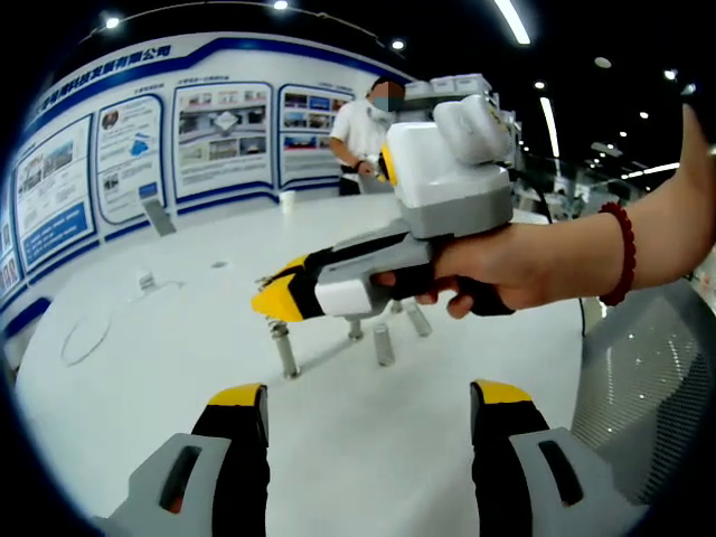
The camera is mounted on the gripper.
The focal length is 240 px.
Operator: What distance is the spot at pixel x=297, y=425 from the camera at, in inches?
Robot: about 6.1 inches
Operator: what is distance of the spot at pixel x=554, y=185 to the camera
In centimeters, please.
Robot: about 371.5 centimeters
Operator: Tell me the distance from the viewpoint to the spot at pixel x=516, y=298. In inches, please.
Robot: about 4.9 inches
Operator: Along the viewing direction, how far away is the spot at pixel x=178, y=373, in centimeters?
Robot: about 18.2 centimeters
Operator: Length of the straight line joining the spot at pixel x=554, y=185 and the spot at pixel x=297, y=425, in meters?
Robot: about 5.918 meters
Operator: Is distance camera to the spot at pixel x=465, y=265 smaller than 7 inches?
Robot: yes
